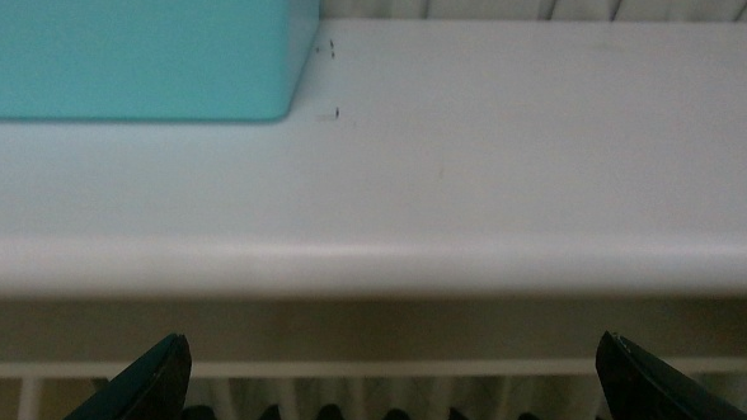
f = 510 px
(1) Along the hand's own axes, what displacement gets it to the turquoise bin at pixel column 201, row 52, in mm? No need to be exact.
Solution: left by 88 millimetres, up by 13 millimetres, forward by 226 millimetres
